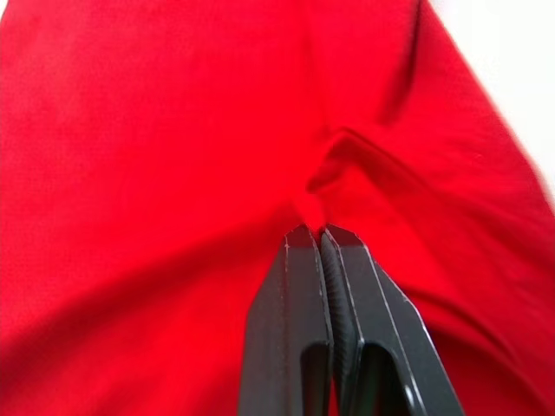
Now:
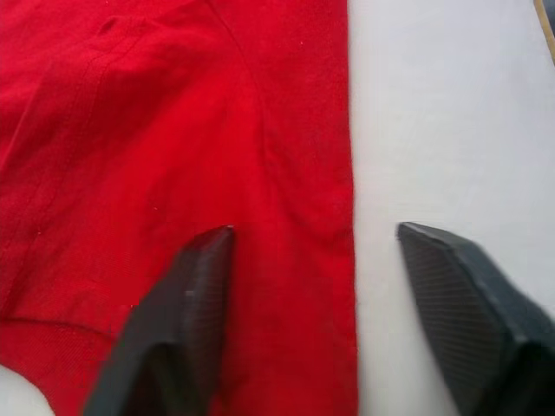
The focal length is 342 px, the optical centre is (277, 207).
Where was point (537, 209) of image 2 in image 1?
out of view
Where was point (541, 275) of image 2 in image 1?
out of view
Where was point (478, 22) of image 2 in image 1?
out of view
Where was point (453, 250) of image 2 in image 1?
on the gripper
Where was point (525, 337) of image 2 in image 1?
on the gripper
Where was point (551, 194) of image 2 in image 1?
out of view
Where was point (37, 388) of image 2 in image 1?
out of view
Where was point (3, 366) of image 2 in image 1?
out of view
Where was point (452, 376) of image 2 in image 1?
on the gripper
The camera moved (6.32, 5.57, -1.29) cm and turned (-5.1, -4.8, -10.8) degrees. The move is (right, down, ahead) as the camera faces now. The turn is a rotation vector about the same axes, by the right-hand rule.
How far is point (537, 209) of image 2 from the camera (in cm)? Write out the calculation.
Match in image 1: out of view, so can't triangulate
Estimated depth ≈ 9.8 cm
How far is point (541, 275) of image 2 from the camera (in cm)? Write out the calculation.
Match in image 1: out of view, so can't triangulate
Estimated depth ≈ 9.1 cm
